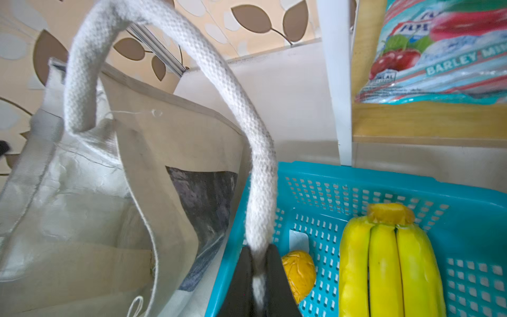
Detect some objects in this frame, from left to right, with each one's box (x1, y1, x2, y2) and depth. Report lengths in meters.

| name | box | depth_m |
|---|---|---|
| teal plastic basket | [205, 162, 507, 317] | 0.167 |
| yellow banana bunch | [339, 203, 446, 317] | 0.197 |
| wooden shelf | [351, 0, 507, 147] | 0.131 |

